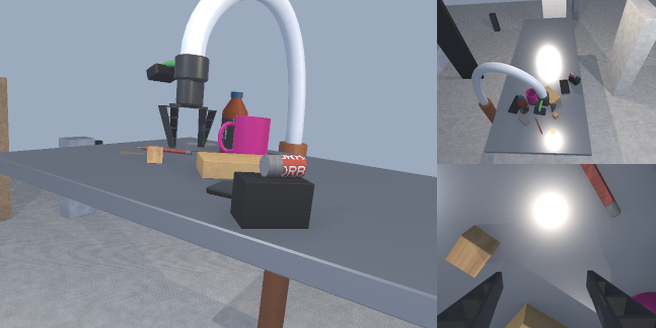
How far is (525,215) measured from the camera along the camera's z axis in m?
0.174

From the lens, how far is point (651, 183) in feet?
0.527

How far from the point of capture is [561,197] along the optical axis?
16.7cm

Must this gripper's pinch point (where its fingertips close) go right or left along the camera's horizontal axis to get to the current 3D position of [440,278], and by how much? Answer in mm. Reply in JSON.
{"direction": "left", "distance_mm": 119}

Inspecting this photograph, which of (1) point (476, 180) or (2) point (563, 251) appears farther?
(2) point (563, 251)

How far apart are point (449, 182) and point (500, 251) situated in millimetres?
79

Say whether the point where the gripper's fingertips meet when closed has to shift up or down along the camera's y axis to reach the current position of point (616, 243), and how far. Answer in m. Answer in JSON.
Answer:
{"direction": "up", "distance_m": 0.034}

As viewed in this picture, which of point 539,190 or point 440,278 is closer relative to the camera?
point 539,190

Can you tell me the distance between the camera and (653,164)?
154 millimetres

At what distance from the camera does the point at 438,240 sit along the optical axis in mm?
186

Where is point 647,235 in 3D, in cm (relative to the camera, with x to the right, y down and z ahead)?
(10.1, -1.0, 18.0)

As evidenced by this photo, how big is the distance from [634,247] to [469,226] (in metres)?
0.169

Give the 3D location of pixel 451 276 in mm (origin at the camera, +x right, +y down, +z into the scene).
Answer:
(-107, 34, 203)

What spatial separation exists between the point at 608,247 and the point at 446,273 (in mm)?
180

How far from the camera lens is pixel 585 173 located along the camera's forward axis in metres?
0.158

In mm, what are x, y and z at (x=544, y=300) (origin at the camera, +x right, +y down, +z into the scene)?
(-2, 65, 215)

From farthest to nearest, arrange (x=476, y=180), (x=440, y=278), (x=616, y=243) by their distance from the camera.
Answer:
(x=440, y=278) → (x=616, y=243) → (x=476, y=180)

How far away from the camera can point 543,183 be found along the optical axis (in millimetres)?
162

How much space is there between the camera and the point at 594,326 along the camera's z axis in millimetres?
230

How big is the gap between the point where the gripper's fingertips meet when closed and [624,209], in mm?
100

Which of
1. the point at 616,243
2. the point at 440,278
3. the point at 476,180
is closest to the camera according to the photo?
the point at 476,180

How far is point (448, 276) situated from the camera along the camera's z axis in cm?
20.3

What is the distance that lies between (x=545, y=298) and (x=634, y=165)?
16.2cm

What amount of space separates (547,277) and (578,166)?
11.8 cm

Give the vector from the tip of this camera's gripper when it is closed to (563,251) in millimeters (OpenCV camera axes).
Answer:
(19, -25, 22)

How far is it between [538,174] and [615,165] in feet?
0.221
